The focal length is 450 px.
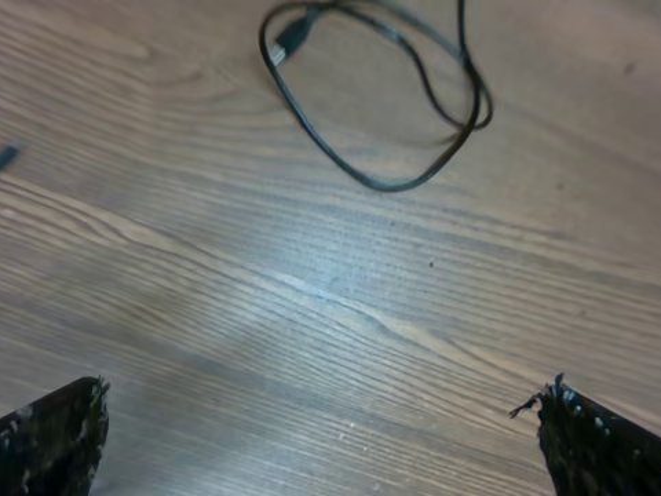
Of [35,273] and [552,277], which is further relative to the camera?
[552,277]

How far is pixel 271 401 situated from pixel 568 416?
25.4cm

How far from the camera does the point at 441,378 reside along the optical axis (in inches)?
13.52

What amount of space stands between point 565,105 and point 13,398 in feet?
1.591

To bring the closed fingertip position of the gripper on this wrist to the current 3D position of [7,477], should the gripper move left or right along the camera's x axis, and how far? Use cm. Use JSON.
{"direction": "left", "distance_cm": 4.8}

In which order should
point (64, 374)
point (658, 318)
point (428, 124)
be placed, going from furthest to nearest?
point (658, 318), point (428, 124), point (64, 374)

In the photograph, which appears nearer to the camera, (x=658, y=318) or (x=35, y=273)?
(x=35, y=273)

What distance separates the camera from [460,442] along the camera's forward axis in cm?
34.0

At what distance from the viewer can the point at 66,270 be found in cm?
29.3

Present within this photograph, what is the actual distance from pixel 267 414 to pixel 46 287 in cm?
16.9

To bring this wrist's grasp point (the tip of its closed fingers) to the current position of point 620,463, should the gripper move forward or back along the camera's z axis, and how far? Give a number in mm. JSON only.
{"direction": "back", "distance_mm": 24}

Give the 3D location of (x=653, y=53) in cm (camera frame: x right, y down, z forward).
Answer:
(31.8, -19.2, 43.6)

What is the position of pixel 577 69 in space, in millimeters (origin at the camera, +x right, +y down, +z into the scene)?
(229, -165, 412)

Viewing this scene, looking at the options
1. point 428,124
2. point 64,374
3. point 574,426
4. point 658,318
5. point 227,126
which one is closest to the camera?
point 574,426

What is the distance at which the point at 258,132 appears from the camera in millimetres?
334

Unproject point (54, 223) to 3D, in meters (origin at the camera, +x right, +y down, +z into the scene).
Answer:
(-0.183, -0.016, 0.295)

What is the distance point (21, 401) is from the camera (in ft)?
0.912

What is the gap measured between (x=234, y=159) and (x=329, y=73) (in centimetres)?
10.4

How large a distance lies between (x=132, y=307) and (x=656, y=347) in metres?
0.434

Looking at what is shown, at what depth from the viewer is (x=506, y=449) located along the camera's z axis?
34.8 centimetres

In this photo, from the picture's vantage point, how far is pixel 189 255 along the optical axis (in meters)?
0.312

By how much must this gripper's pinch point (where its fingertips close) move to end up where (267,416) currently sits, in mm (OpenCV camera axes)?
(-43, 83, 215)

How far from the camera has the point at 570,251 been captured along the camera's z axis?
1.263 feet

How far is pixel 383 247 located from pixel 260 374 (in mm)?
130

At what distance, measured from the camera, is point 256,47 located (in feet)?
1.125

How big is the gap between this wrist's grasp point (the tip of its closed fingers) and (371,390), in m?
0.247

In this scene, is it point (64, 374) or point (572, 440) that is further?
point (64, 374)
